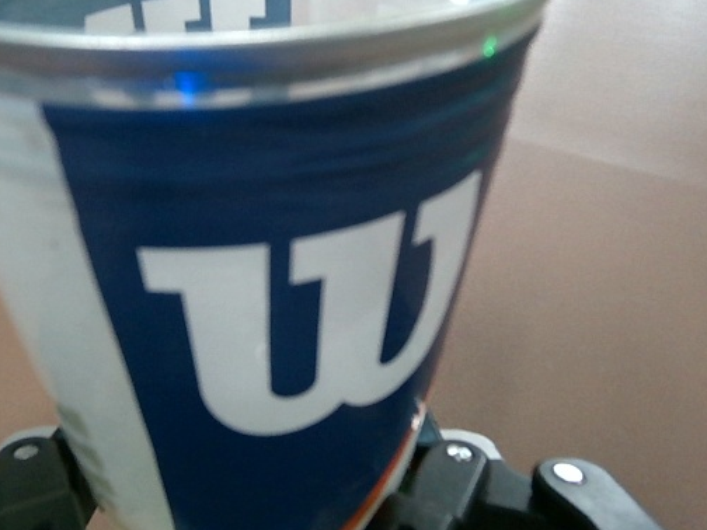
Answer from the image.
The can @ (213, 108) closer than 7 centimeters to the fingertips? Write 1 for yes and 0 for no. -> 0
